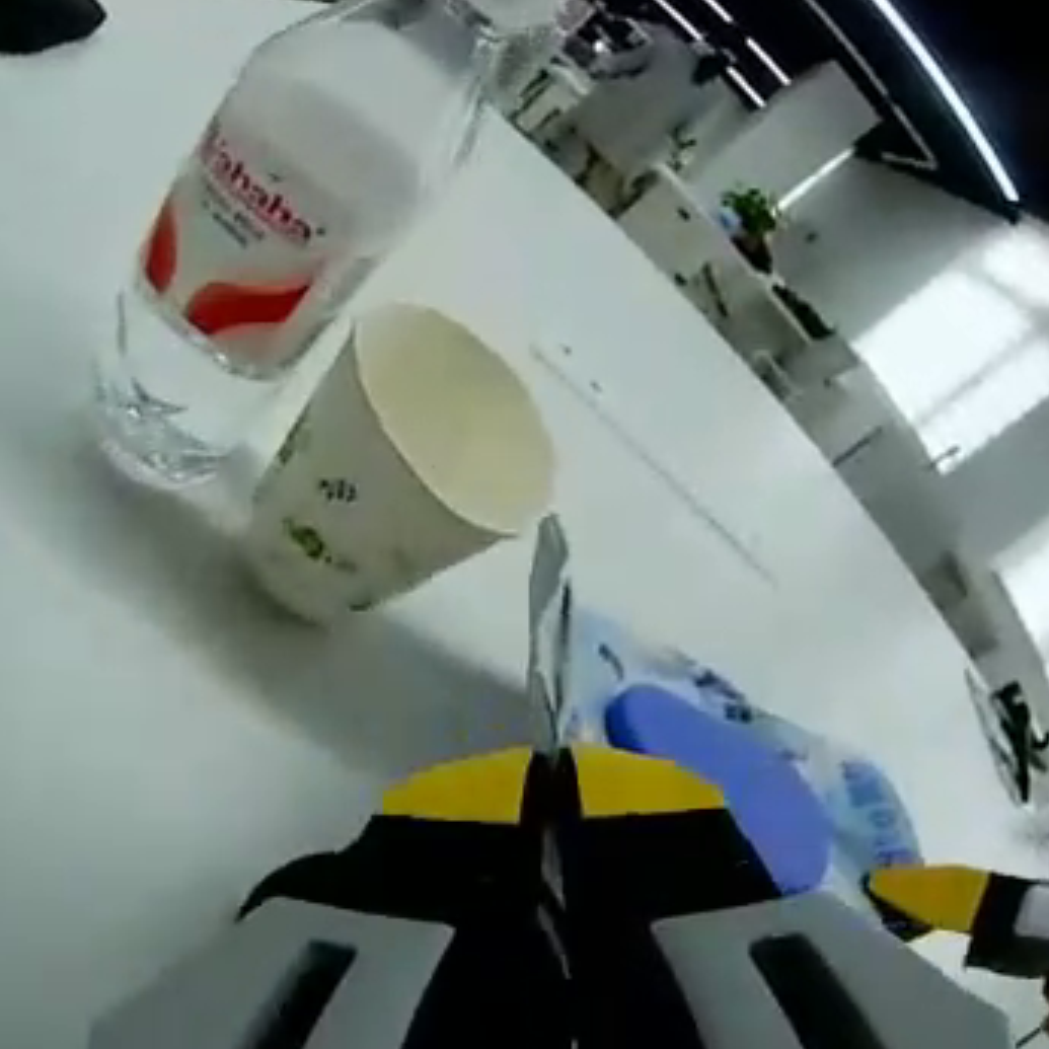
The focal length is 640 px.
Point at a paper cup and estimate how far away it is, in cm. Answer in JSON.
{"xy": [418, 460], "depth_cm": 13.9}
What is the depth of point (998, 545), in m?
2.45
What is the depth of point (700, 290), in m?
3.29
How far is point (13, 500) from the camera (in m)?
0.13
